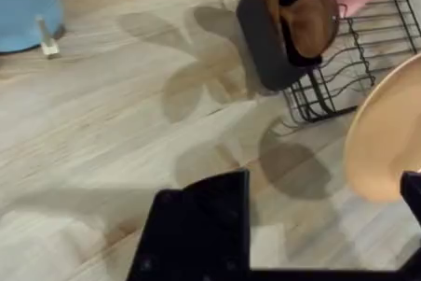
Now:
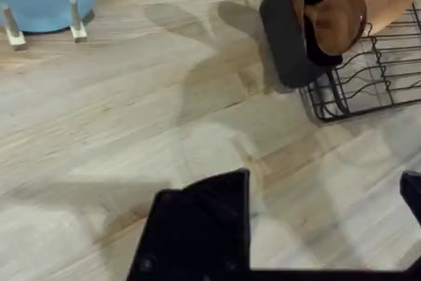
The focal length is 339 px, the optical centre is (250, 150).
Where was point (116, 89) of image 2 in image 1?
[94, 104]
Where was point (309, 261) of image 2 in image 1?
[305, 263]
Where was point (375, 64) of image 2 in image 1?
[359, 60]
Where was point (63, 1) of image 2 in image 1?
[30, 19]
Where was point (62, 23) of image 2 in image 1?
[32, 41]
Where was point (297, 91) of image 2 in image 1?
[281, 92]
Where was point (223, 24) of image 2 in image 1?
[200, 30]
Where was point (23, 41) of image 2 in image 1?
out of view
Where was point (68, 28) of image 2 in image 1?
[39, 45]
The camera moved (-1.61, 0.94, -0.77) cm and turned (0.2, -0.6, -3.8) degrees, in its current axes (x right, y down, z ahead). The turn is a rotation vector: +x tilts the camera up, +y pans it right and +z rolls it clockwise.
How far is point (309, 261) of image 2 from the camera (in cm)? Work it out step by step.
In image 1: (305, 263)
Lens distortion: small
Corrected for the turn = (305, 263) rotated by (-0.2, 0.6, 3.8) degrees = (301, 268)
Parallax in x = 301 - 309 = -8 px, too small to triangulate
Depth ~ 51.9 cm
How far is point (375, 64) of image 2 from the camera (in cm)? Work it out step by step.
In image 1: (359, 60)
Lens distortion: small
Corrected for the turn = (359, 60) rotated by (-0.2, 0.6, 3.8) degrees = (369, 69)
Parallax in x = 369 - 375 = -6 px, too small to triangulate
Depth ~ 65.4 cm
